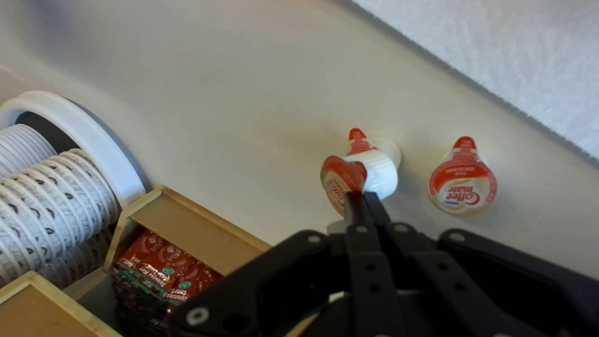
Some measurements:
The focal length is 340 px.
What depth does the camera see the spot at 116,25 at, in centimetres? Just the number. 28.8
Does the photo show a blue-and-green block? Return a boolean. false
Please tell me the depth of the spot at 178,150 as seen from the camera. In centimetres, please. Just the number. 32.8
